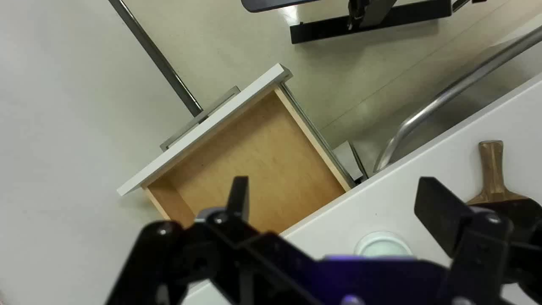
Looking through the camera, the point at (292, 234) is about 606 millimeters away.
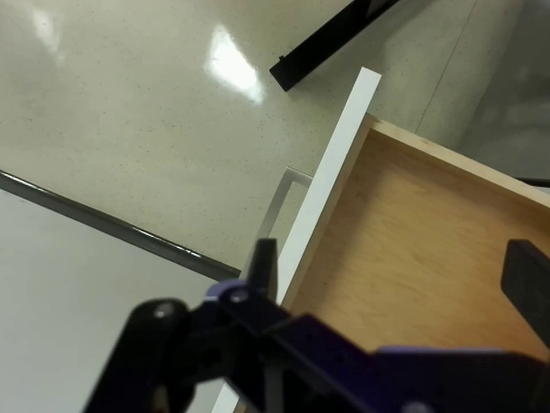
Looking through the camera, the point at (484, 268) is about 502 millimeters away.
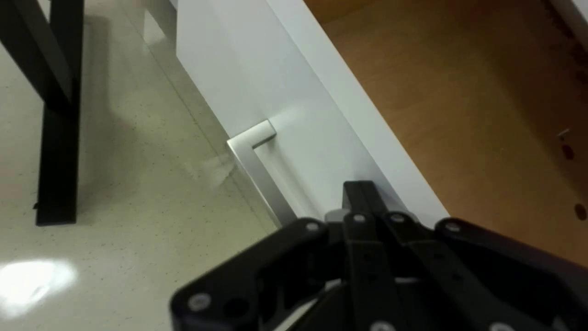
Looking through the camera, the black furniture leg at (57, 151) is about 788 millimeters away.
